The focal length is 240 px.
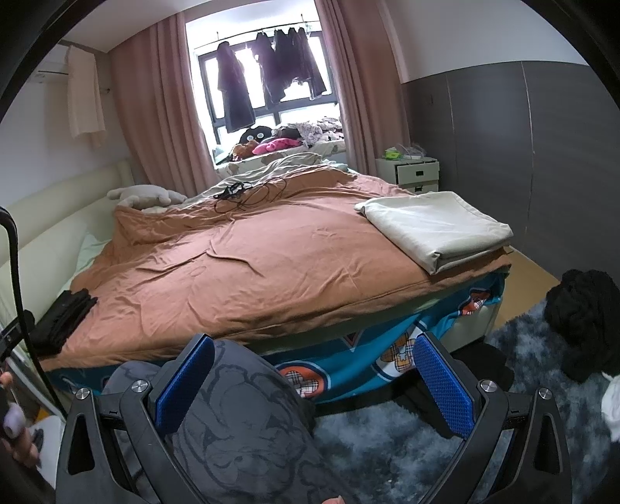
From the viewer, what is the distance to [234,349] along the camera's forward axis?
0.290m

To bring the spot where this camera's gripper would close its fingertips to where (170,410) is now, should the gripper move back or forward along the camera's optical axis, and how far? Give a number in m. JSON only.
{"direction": "back", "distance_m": 0.063}

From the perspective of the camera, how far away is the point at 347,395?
0.569 meters

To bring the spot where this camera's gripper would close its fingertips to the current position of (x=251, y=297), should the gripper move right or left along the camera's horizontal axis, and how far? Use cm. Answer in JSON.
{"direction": "left", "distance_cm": 12.8}

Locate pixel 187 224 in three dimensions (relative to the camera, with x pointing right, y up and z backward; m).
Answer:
(-0.661, 0.234, -1.139)

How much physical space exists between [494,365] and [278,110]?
10.062 feet

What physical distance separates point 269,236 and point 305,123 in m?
1.710

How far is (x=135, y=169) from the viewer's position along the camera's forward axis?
1.624m

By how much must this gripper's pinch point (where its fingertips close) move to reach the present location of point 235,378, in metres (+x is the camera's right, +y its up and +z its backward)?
(-0.089, -0.091, -0.118)

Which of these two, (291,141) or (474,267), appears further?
(291,141)

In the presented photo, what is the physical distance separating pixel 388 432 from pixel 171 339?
61.8cm

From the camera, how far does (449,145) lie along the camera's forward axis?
1454 millimetres

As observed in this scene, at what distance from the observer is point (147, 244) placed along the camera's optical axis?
3.567 feet

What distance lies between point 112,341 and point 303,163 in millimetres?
1483

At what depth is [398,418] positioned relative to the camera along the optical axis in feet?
1.874

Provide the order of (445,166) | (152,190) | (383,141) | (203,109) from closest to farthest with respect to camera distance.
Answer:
(152,190), (445,166), (383,141), (203,109)

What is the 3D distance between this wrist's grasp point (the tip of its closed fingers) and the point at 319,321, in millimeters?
340

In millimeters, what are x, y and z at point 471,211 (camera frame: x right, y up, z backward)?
(478, 172, -592)

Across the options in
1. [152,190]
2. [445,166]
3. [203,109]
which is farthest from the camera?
[203,109]

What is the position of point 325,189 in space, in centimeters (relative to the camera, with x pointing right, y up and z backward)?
(6.6, 38.4, -112.5)

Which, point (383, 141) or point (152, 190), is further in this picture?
point (383, 141)

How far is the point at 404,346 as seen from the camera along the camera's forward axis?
0.537 metres

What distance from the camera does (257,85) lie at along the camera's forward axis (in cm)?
208.6

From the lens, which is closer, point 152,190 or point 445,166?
point 152,190

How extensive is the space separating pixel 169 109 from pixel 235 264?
1.815m

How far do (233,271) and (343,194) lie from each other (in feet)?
2.053

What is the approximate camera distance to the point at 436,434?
1.587ft
